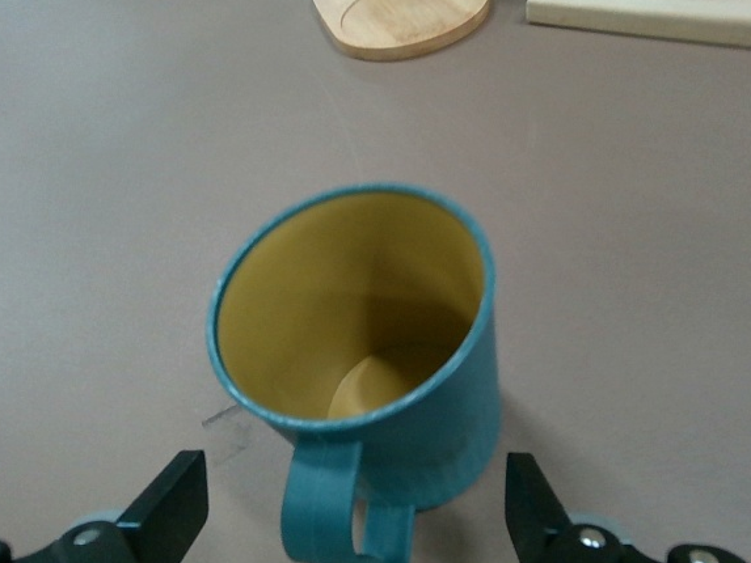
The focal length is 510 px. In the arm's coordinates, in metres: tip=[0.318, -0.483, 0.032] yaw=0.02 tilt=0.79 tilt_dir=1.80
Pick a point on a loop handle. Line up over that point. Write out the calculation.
Loop handle: at (345, 525)
Where the gripper would land: (356, 481)
Offset right in the image ≈ 0.009 m (measured in the arm's xy plane; from this camera angle, the point appears left of the landing spot)
Offset up in the image ≈ -0.023 m
Image right, in the arm's axes = (cos(yaw), sin(yaw)) = (cos(0.02), sin(0.02)) = (1.000, 0.020)
Image up, in the arm's axes = (-sin(yaw), cos(yaw)) = (-0.020, 1.000)
Move = offset right · image right + offset up · image up = 0.009 · (1.000, 0.020) + (-0.023) · (-0.020, 1.000) = (0.009, -0.023) m
New position = tip + move = (0.318, -0.483) + (0.009, -0.023) = (0.327, -0.506) m
Length of the move = √(0.009² + (-0.023)²) = 0.025 m
Lined up to begin with (within 0.02 m)? 0.025 ≥ 0.02, so no
